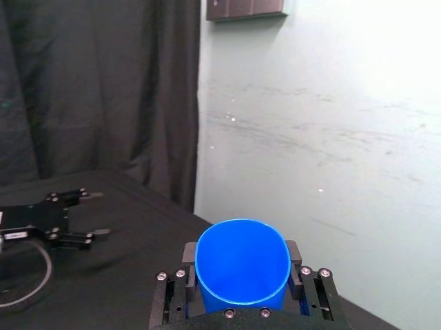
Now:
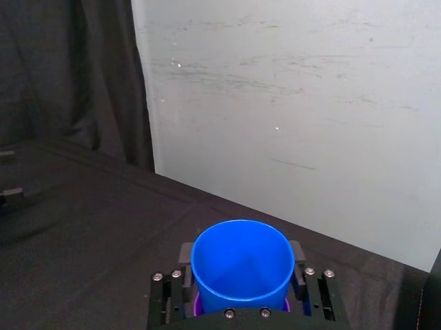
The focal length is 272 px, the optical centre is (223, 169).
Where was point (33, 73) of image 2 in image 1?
[108, 115]
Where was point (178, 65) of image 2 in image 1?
[233, 119]
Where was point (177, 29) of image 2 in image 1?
[237, 89]
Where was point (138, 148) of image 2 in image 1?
[183, 187]
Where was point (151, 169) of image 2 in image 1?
[191, 209]
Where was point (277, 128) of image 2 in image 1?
[321, 190]
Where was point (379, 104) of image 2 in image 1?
[427, 184]
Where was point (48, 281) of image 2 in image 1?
[118, 317]
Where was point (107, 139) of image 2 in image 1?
[157, 176]
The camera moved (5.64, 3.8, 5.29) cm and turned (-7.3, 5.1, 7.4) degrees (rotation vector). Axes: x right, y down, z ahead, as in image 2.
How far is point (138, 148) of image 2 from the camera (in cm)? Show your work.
In image 1: (183, 187)
Lens distortion: small
Without the rotation = (183, 187) rotated by (7.3, -5.1, -7.4) degrees = (158, 159)
Disparity in x = 158 - 138 = 20 px
Pixels from centre = 158 - 223 = -65 px
Depth = (focal length * move right - pixels from centre * move ahead) / disparity = (272 * 5.64 - (-65) * 5.29) / 20 = (1534.08 - (-343.85)) / 20 = 1877.93 / 20 = 93.9 cm
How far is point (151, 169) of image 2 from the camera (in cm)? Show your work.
In image 1: (191, 209)
Lens distortion: small
Without the rotation = (191, 209) rotated by (7.3, -5.1, -7.4) degrees = (170, 180)
Disparity in x = 170 - 151 = 19 px
Pixels from centre = 170 - 223 = -53 px
Depth = (focal length * move right - pixels from centre * move ahead) / disparity = (272 * 5.64 - (-53) * 5.29) / 19 = (1534.08 - (-280.37)) / 19 = 1814.45 / 19 = 95.5 cm
